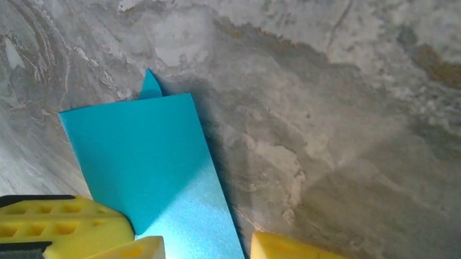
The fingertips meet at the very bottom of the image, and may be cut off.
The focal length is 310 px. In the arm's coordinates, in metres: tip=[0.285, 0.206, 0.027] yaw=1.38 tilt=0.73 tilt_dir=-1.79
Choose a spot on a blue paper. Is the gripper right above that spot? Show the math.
Blue paper: at (142, 153)
Where the gripper would land: (234, 226)
Error right in the image ≈ -0.042 m
Error up in the image ≈ 0.013 m
Image right, in the arm's axes = (cos(yaw), sin(yaw)) = (cos(1.38), sin(1.38)) = (0.190, 0.982)
Image up, in the arm's axes = (-sin(yaw), cos(yaw)) = (-0.982, 0.190)
Move = error right × image right + error up × image up = -0.042 × (0.190, 0.982) + 0.013 × (-0.982, 0.190) = (-0.021, -0.039) m
New position = tip + move = (0.285, 0.206) + (-0.021, -0.039) = (0.264, 0.167) m
Distance to move = √((-0.021)² + (-0.039)²) = 0.044 m
Lined up (within 0.02 m)? 0.044 ≥ 0.02, so no
